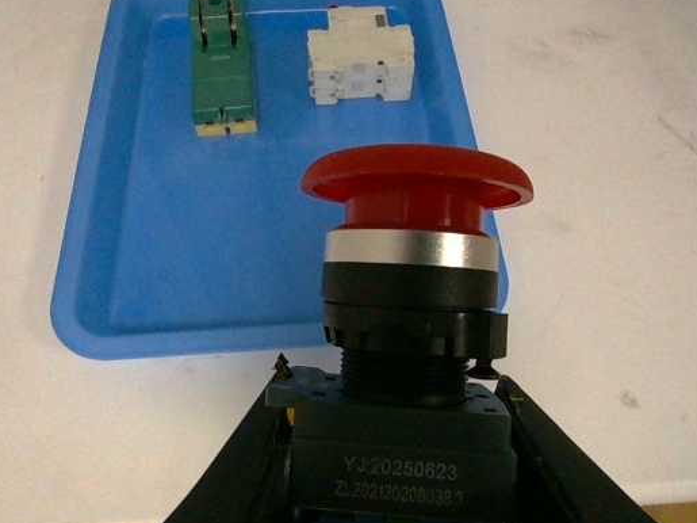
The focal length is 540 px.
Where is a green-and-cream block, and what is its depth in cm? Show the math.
Location: (219, 54)
Edges: (193, 52), (249, 48)
Size in the image = √((249 - 193)² + (52 - 48)²) = 56 px
Actual size ≈ 4.1 cm
Distance from the camera = focal length · actual size / size in the image = 540 · 4.1 / 56 = 39.5 cm
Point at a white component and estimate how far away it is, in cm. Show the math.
Location: (362, 54)
Edges: (309, 56), (413, 52)
Size in the image = √((413 - 309)² + (56 - 52)²) = 104 px
Actual size ≈ 7.4 cm
Distance from the camera = focal length · actual size / size in the image = 540 · 7.4 / 104 = 38.4 cm
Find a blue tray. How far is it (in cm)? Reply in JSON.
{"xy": [150, 266], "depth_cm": 34.5}
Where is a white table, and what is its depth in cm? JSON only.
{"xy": [636, 103], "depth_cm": 41.8}
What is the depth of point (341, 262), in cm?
8.4
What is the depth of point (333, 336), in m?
0.083
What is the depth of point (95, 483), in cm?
28.6
